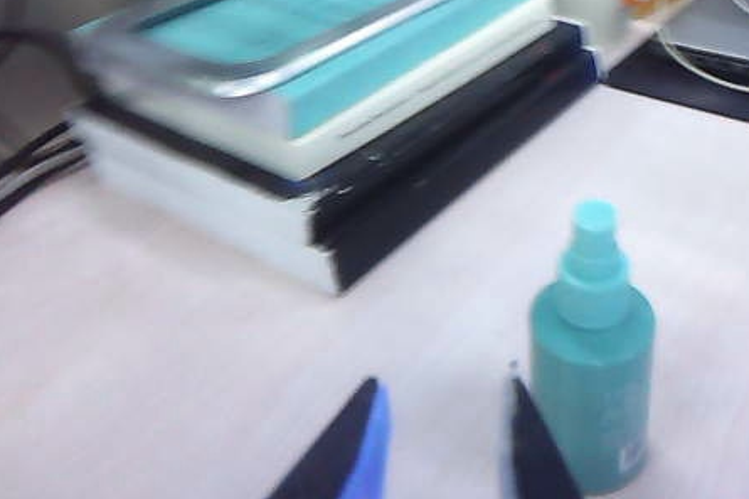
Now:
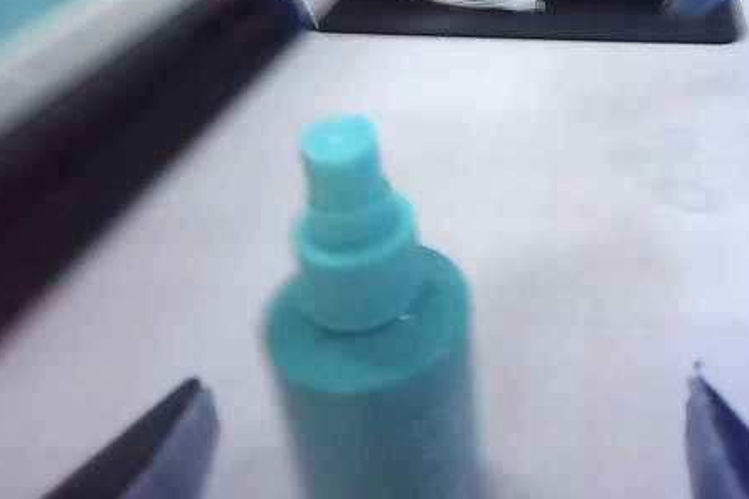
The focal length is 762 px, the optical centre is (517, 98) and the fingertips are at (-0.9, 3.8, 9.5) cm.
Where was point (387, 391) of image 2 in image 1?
[593, 369]
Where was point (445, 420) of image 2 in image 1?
[622, 399]
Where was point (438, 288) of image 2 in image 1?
[636, 318]
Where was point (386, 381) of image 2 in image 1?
[593, 363]
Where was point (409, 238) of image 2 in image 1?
[624, 282]
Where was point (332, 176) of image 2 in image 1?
[586, 235]
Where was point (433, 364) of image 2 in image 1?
[623, 362]
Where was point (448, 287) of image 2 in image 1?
[643, 319]
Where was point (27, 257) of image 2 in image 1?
[399, 218]
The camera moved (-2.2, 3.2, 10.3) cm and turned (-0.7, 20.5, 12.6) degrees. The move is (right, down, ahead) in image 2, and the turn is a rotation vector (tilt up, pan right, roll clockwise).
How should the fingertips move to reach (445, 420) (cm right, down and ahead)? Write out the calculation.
Same point in image 1: (622, 399)
Lens distortion: small
Without the rotation = (622, 399) rotated by (0.7, -20.5, -12.6) degrees = (411, 388)
Disparity in x = 411 - 445 = -34 px
Pixels from centre = 411 - 517 = -106 px
Depth = (focal length · move right - pixels from centre · move ahead) / disparity = (762 · (-2.2) - (-106) · 10.3) / (-34) = (-1676.4 - (-1091.8)) / (-34) = -584.6 / (-34) = 17.2 cm
Right of the camera = (x - centre x) · depth / focal length = (445 - 517) · 17.2 / 762 = -1.6 cm
Down from the camera = (y - centre y) · depth / focal length = (420 - 98) · 17.2 / 762 = 7.3 cm
From the fingertips = (right, down, depth) - fingertips = (-1.6, 7.3, 17.2) - (-0.9, 3.8, 9.5) = (-0.7, 3.5, 7.7) cm
Between the fingers? no
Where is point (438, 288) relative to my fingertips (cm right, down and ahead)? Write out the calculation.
Same point in image 1: (636, 318)
Lens distortion: small
Without the rotation = (636, 318) rotated by (0.7, -20.5, -12.6) degrees = (407, 306)
Disparity in x = 407 - 438 = -31 px
Pixels from centre = 407 - 517 = -110 px
Depth = (focal length · move right - pixels from centre · move ahead) / disparity = (762 · (-2.2) - (-110) · 10.3) / (-31) = (-1676.4 - (-1133)) / (-31) = -543.4 / (-31) = 17.5 cm
Right of the camera = (x - centre x) · depth / focal length = (438 - 517) · 17.5 / 762 = -1.8 cm
Down from the camera = (y - centre y) · depth / focal length = (288 - 98) · 17.5 / 762 = 4.4 cm
From the fingertips = (right, down, depth) - fingertips = (-1.8, 4.4, 17.5) - (-0.9, 3.8, 9.5) = (-0.9, 0.6, 8.0) cm
Between the fingers? no
